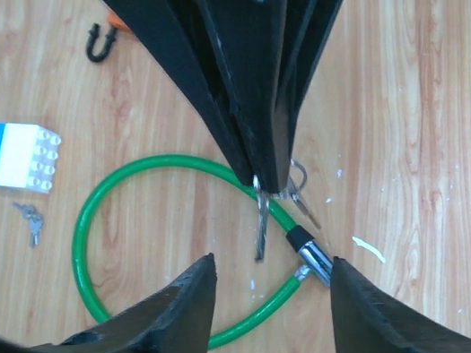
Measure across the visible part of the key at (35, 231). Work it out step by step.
Actual span ≈ 3.4 cm
Edges: (35, 213), (35, 246)
Span in the image = 246 − 213 = 33 px
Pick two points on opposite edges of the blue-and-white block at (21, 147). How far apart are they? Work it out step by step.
Actual span ≈ 6.5 cm
Edges: (15, 187), (25, 123)
Span in the image = √((25 − 15)² + (187 − 123)²) = 65 px
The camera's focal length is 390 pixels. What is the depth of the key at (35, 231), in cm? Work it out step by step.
Distance = focal length × actual span / span in the image = 390 × 3.4 / 33 = 40.2 cm
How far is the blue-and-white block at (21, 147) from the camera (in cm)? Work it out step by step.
Distance = focal length × actual span / span in the image = 390 × 6.5 / 65 = 39.0 cm
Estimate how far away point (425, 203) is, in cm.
32.6
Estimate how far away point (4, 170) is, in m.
0.381
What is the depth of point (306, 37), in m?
0.119
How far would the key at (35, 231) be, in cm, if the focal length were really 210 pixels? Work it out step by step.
Distance = focal length × actual span / span in the image = 210 × 3.4 / 33 = 21.6 cm
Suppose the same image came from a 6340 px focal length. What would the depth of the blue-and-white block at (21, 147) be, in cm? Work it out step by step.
Distance = focal length × actual span / span in the image = 6340 × 6.5 / 65 = 634.0 cm
